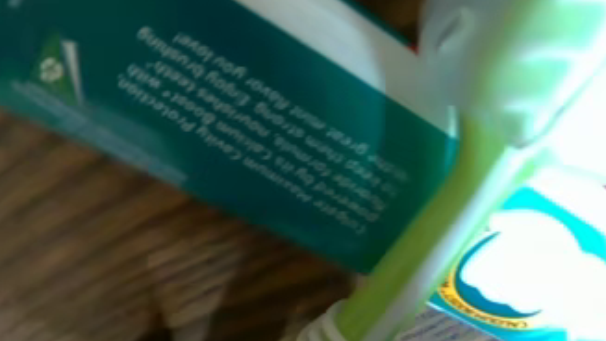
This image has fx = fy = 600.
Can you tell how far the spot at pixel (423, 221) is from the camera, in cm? Roughly 6.0 cm from the viewpoint.
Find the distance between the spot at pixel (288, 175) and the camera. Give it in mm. About 62 mm.
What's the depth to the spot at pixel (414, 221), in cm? I'd estimate 6.1 cm.
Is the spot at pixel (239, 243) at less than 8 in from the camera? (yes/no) Yes
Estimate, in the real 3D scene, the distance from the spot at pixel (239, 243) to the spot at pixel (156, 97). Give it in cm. Estimated: 3.1 cm.
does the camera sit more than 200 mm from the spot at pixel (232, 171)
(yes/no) No
